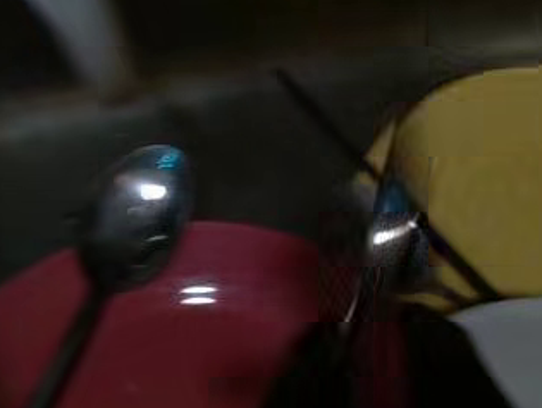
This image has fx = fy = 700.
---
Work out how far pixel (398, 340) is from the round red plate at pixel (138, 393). 178 mm
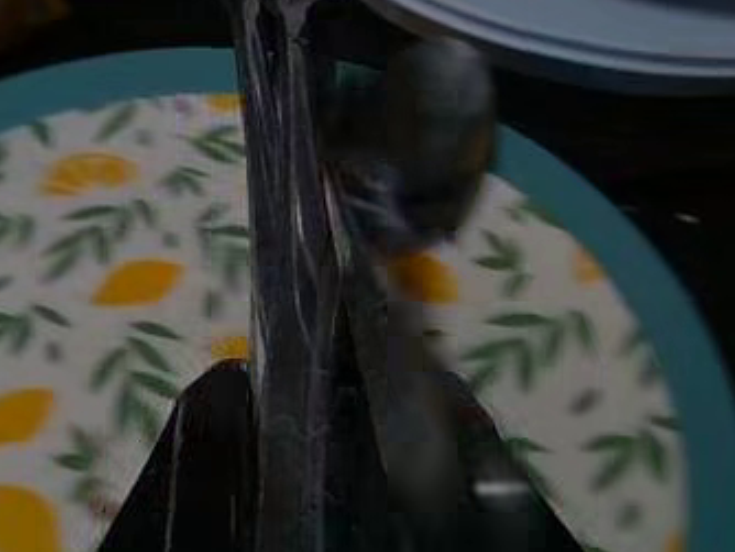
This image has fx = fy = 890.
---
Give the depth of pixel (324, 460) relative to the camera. 89 mm
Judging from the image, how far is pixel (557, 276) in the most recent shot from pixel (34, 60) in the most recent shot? 175 mm
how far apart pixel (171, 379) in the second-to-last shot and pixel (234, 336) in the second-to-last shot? 29 mm
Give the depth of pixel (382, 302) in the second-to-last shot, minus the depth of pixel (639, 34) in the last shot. -178 mm
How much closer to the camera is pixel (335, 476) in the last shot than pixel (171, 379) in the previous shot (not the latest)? 168 mm
